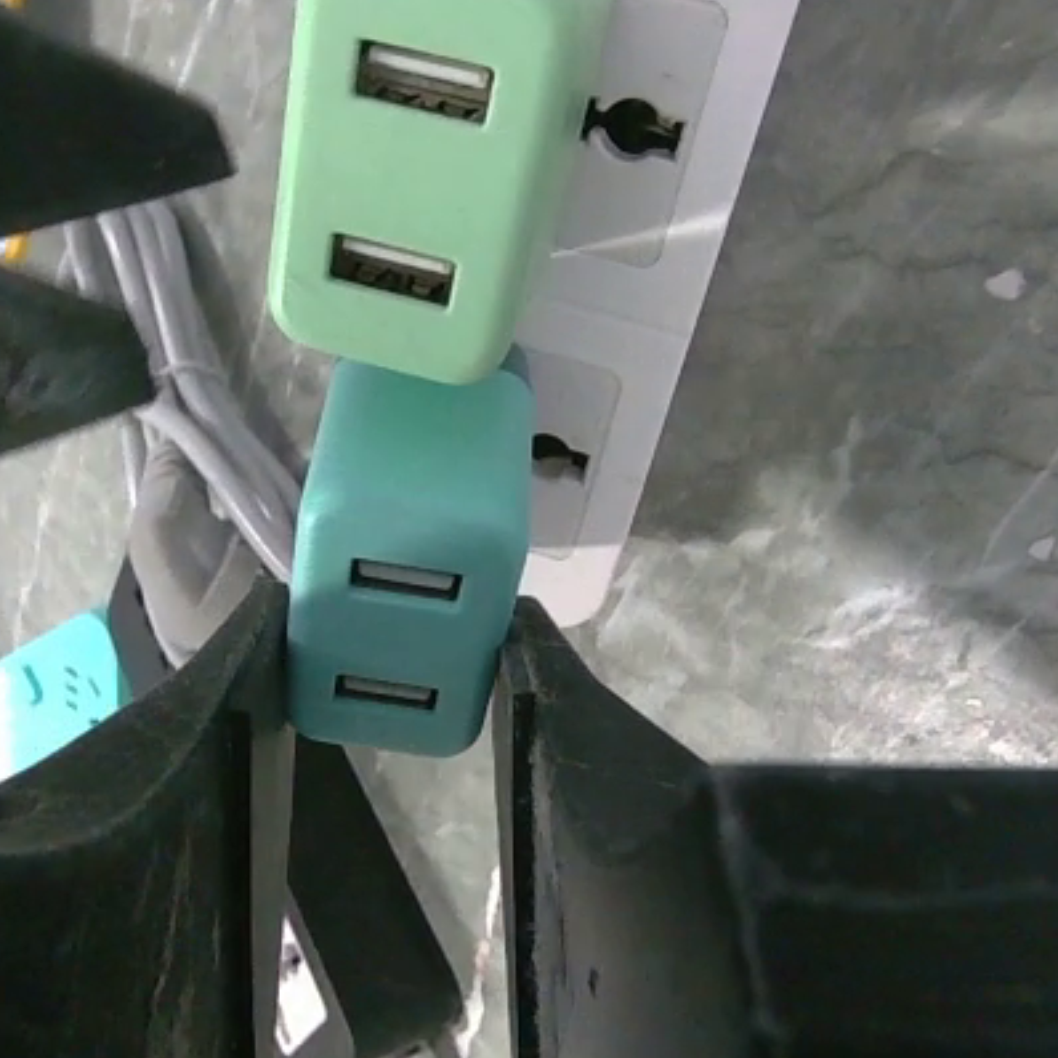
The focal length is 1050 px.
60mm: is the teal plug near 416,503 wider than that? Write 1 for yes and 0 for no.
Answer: 0
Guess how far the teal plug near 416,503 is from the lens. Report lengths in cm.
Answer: 11.8
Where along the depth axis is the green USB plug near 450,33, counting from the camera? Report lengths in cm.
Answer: 10.7
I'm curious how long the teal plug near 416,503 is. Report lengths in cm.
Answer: 4.7
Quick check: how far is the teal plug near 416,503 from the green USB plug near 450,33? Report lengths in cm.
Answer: 5.0
